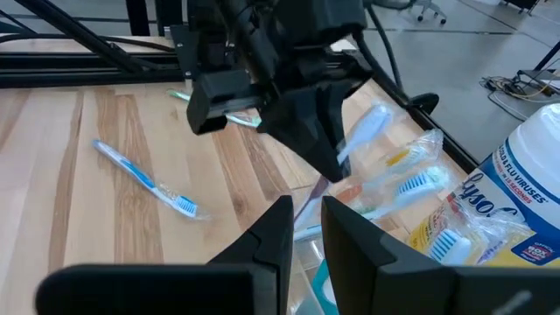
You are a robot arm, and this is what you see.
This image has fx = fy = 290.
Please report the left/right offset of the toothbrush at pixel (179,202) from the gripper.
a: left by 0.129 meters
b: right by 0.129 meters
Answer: a
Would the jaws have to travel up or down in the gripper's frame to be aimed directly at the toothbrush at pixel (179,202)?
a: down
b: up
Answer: a
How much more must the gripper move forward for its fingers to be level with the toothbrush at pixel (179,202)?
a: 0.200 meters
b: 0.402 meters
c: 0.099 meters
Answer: a
